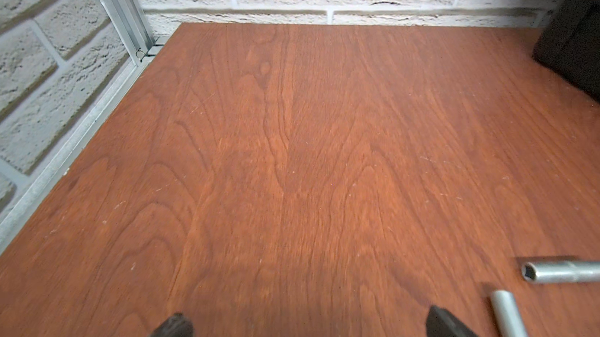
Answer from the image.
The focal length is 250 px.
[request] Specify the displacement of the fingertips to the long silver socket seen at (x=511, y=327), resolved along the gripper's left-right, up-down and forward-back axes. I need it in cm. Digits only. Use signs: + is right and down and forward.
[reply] 10.8, 4.2, 2.3
